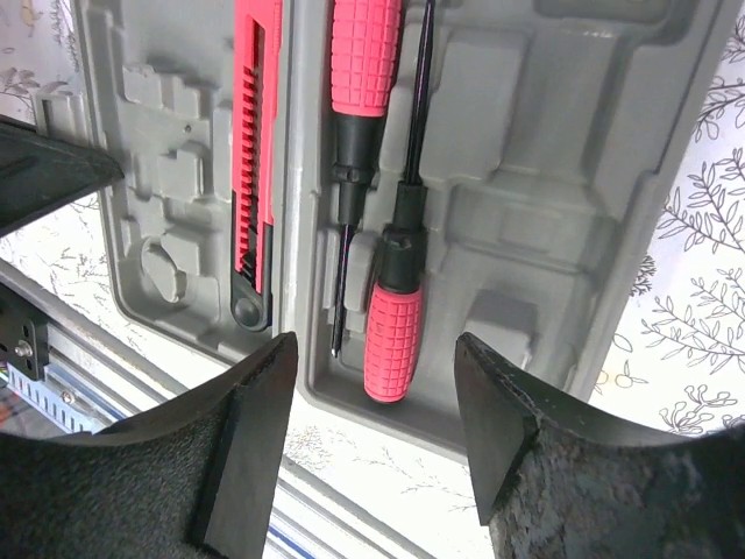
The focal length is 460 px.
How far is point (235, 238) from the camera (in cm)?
22.1
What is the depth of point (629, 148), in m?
0.144
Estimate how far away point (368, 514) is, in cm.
27.4
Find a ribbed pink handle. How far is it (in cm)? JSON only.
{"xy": [366, 23], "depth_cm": 14.8}
